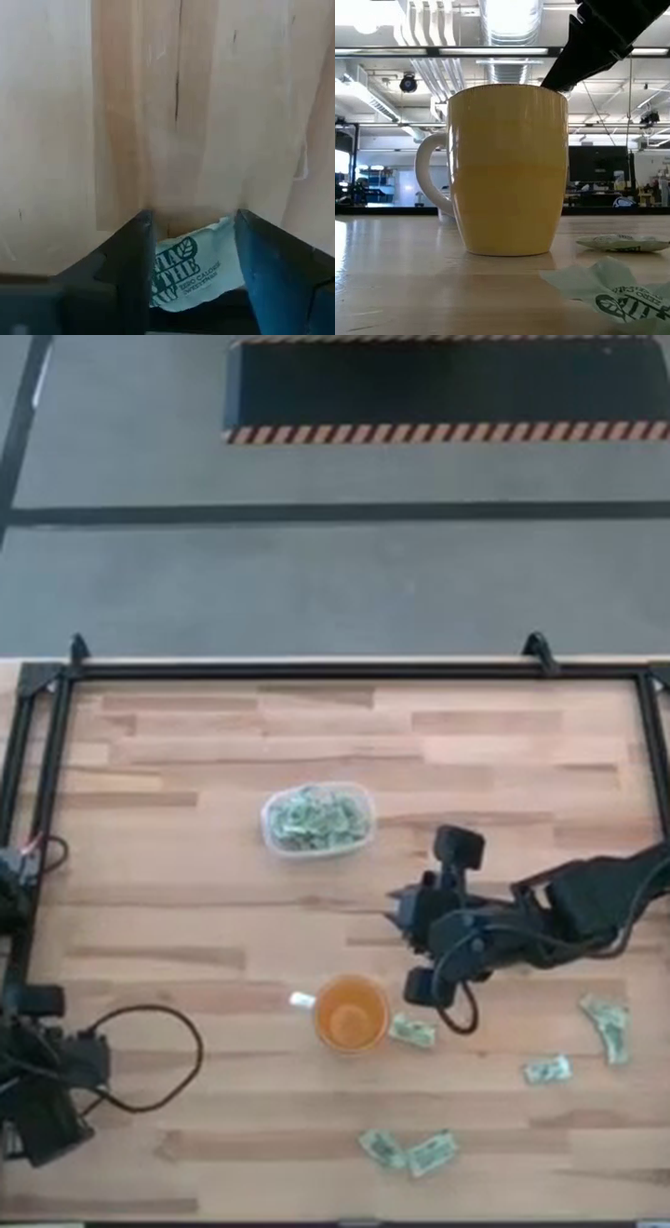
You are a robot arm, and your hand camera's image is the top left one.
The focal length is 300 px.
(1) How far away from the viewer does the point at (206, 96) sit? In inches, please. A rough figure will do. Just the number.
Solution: 3
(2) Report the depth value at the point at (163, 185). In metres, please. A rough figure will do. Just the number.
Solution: 0.10
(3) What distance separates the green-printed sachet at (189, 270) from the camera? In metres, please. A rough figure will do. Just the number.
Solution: 0.12
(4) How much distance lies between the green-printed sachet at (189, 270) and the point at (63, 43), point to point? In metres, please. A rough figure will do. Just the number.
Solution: 0.09
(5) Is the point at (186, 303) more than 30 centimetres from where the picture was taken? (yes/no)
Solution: no
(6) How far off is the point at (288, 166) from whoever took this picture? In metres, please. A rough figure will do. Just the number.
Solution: 0.10
